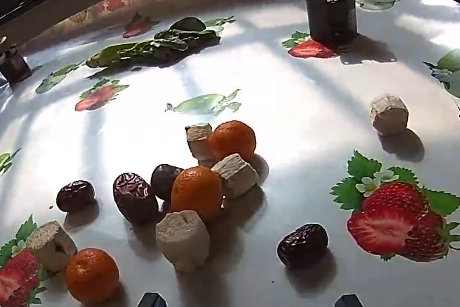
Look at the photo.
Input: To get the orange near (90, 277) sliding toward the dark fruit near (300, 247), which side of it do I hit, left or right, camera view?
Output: Left
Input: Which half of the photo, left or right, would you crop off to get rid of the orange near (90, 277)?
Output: Left
